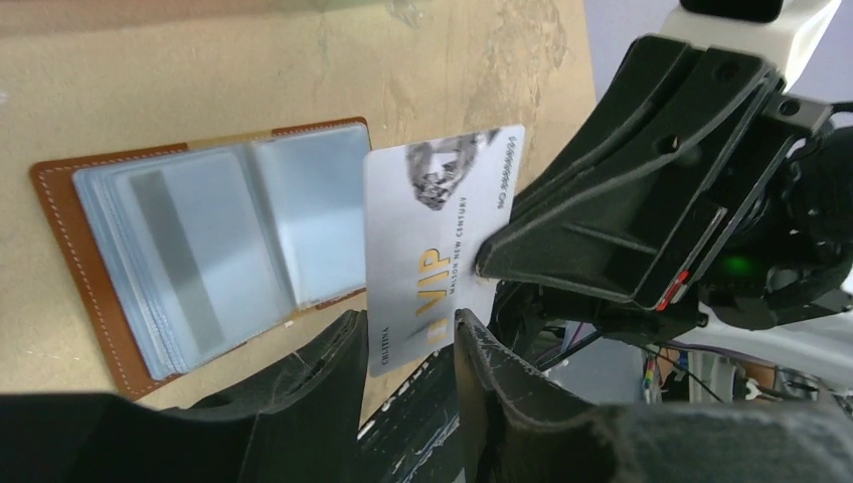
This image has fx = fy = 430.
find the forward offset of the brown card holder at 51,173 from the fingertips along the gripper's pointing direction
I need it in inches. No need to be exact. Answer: About 2 in
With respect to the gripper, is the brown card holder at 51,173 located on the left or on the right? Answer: Left
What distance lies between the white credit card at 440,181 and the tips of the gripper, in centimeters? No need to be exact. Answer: About 5 cm
